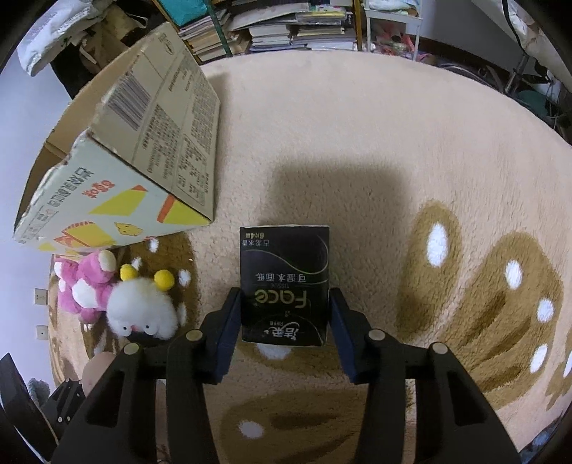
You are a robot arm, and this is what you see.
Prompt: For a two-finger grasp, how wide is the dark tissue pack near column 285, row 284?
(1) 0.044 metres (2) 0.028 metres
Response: 1

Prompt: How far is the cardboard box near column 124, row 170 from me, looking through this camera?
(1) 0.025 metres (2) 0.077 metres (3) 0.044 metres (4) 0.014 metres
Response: 2

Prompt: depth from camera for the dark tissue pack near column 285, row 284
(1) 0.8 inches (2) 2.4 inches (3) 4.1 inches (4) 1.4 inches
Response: 3

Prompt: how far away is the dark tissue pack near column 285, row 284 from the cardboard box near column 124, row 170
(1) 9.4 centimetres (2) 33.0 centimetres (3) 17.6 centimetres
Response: 1

